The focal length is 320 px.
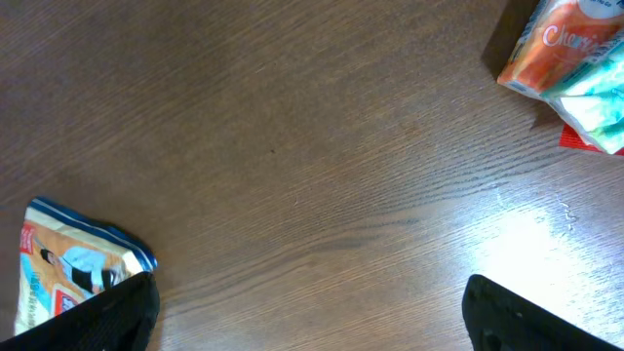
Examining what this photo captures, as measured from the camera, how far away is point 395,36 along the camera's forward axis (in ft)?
0.791

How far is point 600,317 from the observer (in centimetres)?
26.8

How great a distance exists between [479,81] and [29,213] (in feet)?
1.394

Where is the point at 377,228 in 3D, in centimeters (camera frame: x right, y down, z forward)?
(5.9, 4.7, 27.3)

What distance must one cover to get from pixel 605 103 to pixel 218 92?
0.267 metres

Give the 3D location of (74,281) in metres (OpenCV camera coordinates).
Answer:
(-0.233, 0.106, 0.311)

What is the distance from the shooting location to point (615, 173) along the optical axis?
0.799 ft

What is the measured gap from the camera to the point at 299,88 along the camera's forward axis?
257 mm

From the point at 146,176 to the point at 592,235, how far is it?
0.383 meters

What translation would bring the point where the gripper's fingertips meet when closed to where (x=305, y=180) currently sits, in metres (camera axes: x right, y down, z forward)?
(-0.003, -0.029, 0.177)

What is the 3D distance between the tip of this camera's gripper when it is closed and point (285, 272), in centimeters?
20.6

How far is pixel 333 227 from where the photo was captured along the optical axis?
27.8 cm

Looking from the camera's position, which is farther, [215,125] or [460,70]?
[215,125]

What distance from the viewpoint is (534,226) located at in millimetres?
258

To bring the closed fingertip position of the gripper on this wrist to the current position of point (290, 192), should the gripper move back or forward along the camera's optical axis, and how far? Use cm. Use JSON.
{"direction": "forward", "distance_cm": 18.1}

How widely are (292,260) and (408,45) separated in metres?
0.205

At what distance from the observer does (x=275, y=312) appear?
11.88 inches

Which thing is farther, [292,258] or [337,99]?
[292,258]

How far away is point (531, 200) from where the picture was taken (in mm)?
254

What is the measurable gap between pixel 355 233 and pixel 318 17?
0.180 meters

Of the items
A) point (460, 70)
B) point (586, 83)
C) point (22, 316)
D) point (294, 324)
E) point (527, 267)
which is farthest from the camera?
point (22, 316)

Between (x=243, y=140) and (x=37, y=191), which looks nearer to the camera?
(x=243, y=140)

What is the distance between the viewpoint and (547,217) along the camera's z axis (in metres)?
0.256

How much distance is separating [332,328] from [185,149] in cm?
21.4

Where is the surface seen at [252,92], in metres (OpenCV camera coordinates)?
(-0.047, -0.068, 0.261)

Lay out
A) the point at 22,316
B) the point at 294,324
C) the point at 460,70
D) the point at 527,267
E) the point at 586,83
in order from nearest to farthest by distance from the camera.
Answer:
1. the point at 586,83
2. the point at 460,70
3. the point at 527,267
4. the point at 294,324
5. the point at 22,316

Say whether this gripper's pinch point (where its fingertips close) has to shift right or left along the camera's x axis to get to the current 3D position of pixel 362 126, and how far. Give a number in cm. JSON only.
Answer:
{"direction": "right", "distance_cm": 4.3}
